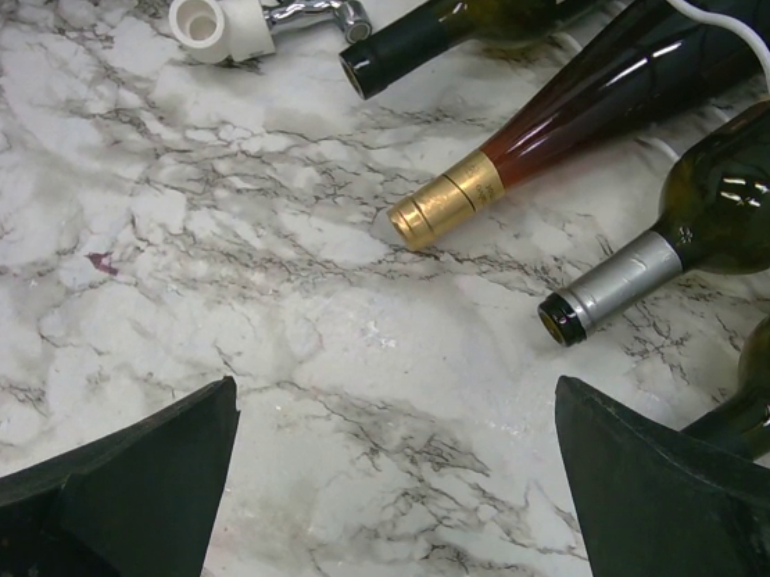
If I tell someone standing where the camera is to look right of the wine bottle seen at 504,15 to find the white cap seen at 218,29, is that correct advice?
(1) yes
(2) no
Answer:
(2) no
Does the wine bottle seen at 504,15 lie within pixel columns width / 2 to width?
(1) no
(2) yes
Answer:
(2) yes
